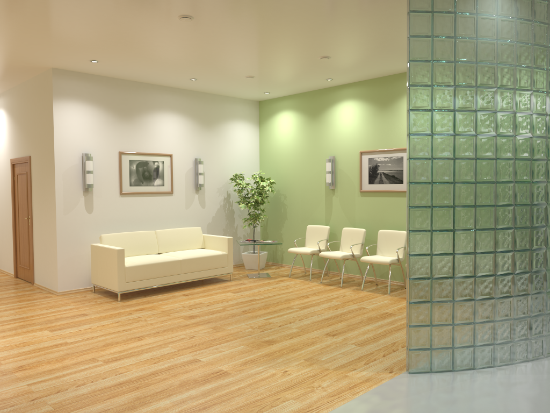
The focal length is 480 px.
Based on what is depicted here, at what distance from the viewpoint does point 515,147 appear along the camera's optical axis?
13.5 ft

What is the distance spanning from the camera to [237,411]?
11.0 ft

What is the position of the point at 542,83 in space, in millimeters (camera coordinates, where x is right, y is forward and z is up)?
(2373, 4222, 1093)

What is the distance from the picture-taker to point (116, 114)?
25.1 feet

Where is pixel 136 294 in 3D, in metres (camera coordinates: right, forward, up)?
(-2.05, 7.07, -1.31)

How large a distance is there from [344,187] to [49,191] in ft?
15.7

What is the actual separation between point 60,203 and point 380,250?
195 inches

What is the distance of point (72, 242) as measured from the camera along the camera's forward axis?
722 cm

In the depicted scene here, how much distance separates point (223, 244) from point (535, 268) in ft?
16.4

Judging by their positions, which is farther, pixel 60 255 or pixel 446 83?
pixel 60 255

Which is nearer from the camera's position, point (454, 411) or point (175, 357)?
point (454, 411)

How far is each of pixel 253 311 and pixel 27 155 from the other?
4.73 metres

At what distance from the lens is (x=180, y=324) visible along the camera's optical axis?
18.2 ft

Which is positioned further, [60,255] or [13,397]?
[60,255]

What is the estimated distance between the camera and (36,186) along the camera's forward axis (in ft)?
25.0

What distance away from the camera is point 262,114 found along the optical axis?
975cm

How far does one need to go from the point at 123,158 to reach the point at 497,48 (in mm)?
5770

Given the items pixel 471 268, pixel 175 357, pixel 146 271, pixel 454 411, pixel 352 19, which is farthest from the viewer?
pixel 146 271

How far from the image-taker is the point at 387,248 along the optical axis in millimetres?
7500

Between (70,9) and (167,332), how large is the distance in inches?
137

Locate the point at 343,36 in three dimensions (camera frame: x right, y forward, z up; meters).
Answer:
(0.81, 5.65, 2.01)

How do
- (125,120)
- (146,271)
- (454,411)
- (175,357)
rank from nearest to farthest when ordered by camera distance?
1. (454,411)
2. (175,357)
3. (146,271)
4. (125,120)

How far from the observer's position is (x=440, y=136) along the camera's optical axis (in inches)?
155
